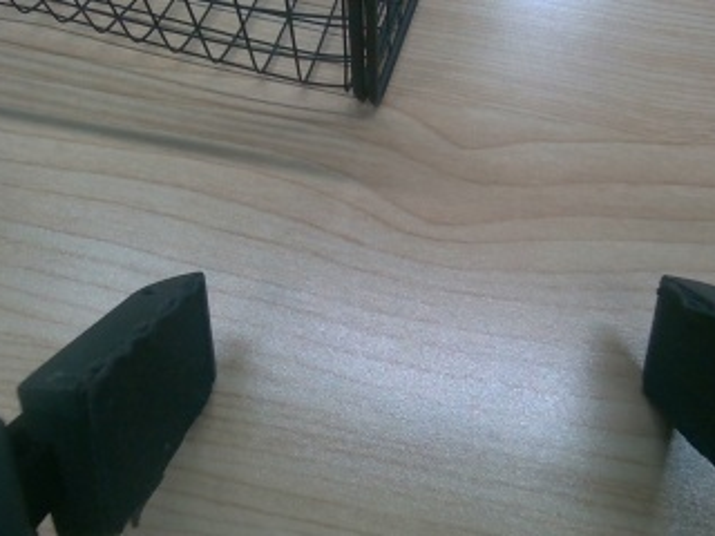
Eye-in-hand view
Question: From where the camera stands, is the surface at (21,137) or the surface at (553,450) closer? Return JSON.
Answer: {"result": "surface at (553,450)"}

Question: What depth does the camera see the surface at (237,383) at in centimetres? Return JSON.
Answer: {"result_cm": 10.1}

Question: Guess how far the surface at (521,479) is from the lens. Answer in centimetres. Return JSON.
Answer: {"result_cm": 9.0}

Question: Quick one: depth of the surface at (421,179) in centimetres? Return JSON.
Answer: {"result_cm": 12.2}

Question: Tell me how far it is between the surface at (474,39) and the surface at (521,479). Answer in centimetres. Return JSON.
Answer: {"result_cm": 12.2}

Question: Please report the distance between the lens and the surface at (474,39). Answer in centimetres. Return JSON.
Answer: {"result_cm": 14.4}

